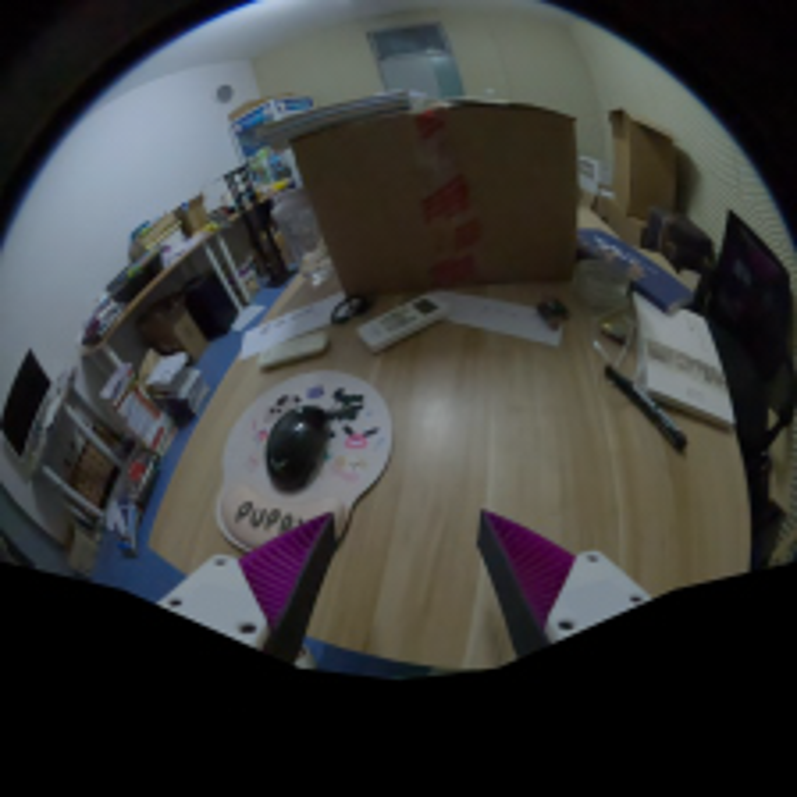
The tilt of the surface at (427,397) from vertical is 90°.
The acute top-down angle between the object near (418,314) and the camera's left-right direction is 27°.
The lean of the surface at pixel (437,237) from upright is 1°.
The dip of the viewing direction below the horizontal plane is 49°.
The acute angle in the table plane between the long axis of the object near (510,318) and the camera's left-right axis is 32°.
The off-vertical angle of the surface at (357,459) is 89°.
